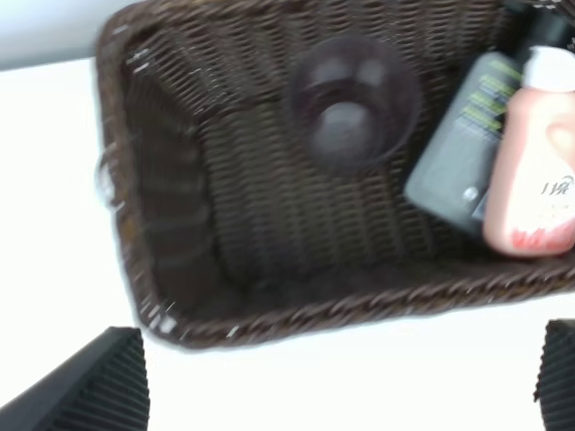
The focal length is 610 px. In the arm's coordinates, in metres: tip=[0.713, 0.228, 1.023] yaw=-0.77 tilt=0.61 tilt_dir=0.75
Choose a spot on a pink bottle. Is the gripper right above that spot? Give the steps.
Pink bottle: at (536, 164)
Spot straight below the gripper: (318, 329)
Gap right in the image ≈ 0.114 m
Gap up in the image ≈ 0.083 m
Image right, in the arm's axes = (cos(yaw), sin(yaw)) = (cos(-0.77), sin(-0.77)) = (0.718, -0.696)
Image up, in the arm's axes = (-sin(yaw), cos(yaw)) = (0.696, 0.718)
Move = gap right × image right + gap up × image up = 0.114 × (0.718, -0.696) + 0.083 × (0.696, 0.718) = (0.140, -0.020) m
Goal = tip + move = (0.713, 0.228) + (0.140, -0.020) = (0.853, 0.208) m
Length of the move = √(0.140² + (-0.020)²) = 0.141 m
Lined up (within 0.02 m)? 0.141 ≥ 0.02, so no
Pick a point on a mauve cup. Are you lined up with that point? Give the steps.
Mauve cup: at (346, 104)
Spot straight below the gripper: (318, 329)
Gap right in the image ≈ 0.021 m
Gap up in the image ≈ 0.143 m
Image right, in the arm's axes = (cos(yaw), sin(yaw)) = (cos(-0.77), sin(-0.77)) = (0.718, -0.696)
Image up, in the arm's axes = (-sin(yaw), cos(yaw)) = (0.696, 0.718)
Move = gap right × image right + gap up × image up = 0.021 × (0.718, -0.696) + 0.143 × (0.696, 0.718) = (0.115, 0.088) m
Goal = tip + move = (0.713, 0.228) + (0.115, 0.088) = (0.828, 0.316) m
Length of the move = √(0.115² + 0.088²) = 0.145 m
Lined up (within 0.02 m)? 0.145 ≥ 0.02, so no
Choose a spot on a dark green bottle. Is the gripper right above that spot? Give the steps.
Dark green bottle: at (471, 140)
Spot straight below the gripper: (318, 329)
Gap right in the image ≈ 0.087 m
Gap up in the image ≈ 0.103 m
Image right, in the arm's axes = (cos(yaw), sin(yaw)) = (cos(-0.77), sin(-0.77)) = (0.718, -0.696)
Image up, in the arm's axes = (-sin(yaw), cos(yaw)) = (0.696, 0.718)
Move = gap right × image right + gap up × image up = 0.087 × (0.718, -0.696) + 0.103 × (0.696, 0.718) = (0.134, 0.013) m
Goal = tip + move = (0.713, 0.228) + (0.134, 0.013) = (0.847, 0.241) m
Length of the move = √(0.134² + 0.013²) = 0.135 m
Lined up (within 0.02 m)? 0.135 ≥ 0.02, so no
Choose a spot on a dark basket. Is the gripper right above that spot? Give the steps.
Dark basket: at (160, 251)
Spot straight below the gripper: (318, 329)
Gap right in the image ≈ -0.084 m
Gap up in the image ≈ 0.040 m
Image right, in the arm's axes = (cos(yaw), sin(yaw)) = (cos(-0.77), sin(-0.77)) = (0.718, -0.696)
Image up, in the arm's axes = (-sin(yaw), cos(yaw)) = (0.696, 0.718)
Move = gap right × image right + gap up × image up = -0.084 × (0.718, -0.696) + 0.040 × (0.696, 0.718) = (-0.032, 0.087) m
Goal = tip + move = (0.713, 0.228) + (-0.032, 0.087) = (0.681, 0.315) m
Length of the move = √((-0.032)² + 0.087²) = 0.093 m
Lined up (within 0.02 m)? 0.093 ≥ 0.02, so no
